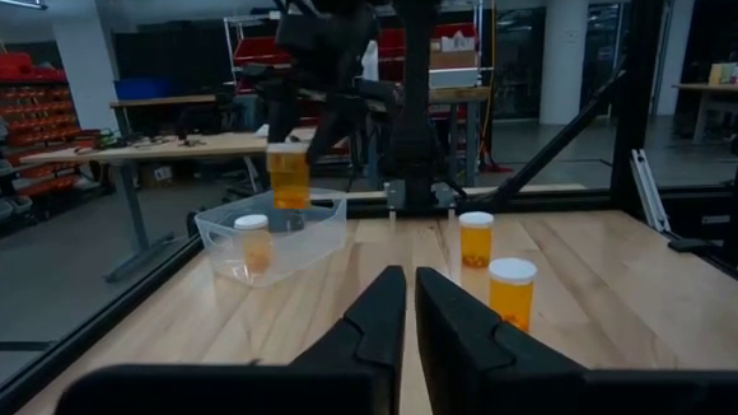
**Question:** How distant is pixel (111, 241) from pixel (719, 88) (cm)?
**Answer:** Roughly 574.7 centimetres.

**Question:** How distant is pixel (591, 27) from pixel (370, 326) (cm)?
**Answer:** Roughly 612.3 centimetres.

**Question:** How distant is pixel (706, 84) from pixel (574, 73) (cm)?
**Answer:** Roughly 134.1 centimetres.

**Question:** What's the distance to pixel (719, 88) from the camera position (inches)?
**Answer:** 155.8 inches or so.

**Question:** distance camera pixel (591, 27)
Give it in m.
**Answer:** About 5.053 metres from the camera.

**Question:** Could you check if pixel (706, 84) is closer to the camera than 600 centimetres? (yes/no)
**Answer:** Yes.

